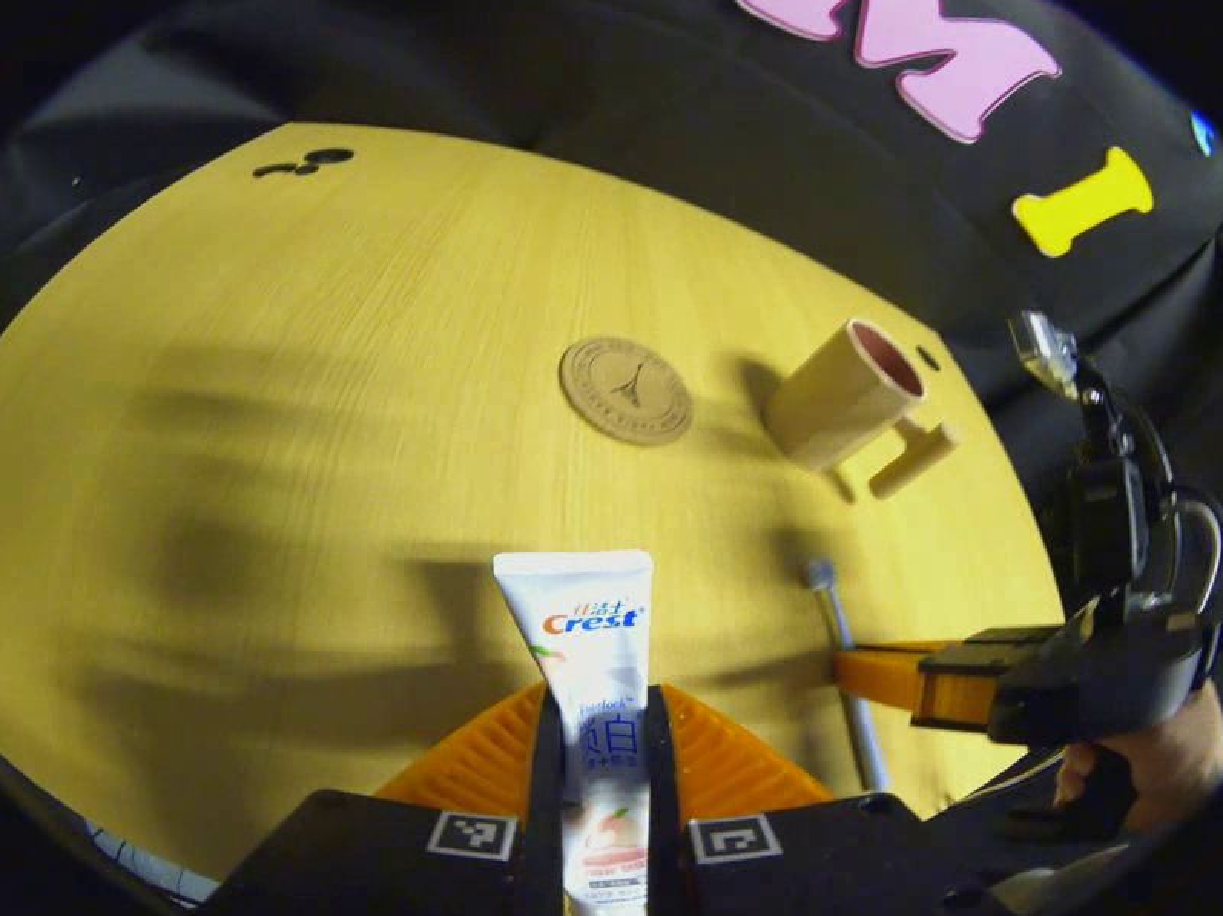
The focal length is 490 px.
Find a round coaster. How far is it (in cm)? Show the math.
Location: (622, 384)
Edge pixels: (564, 356), (689, 424)
Apparent span = √((689 - 564)² + (424 - 356)²) = 142 px
True span ≈ 9.6 cm
Distance from the camera = focal length · true span / apparent span = 490 · 9.6 / 142 = 33.1 cm
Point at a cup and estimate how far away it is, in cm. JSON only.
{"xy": [853, 392], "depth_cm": 28.3}
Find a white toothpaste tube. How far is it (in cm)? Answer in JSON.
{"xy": [582, 594], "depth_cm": 11.1}
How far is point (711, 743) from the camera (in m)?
0.10
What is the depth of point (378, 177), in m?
0.34
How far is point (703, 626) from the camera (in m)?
0.24
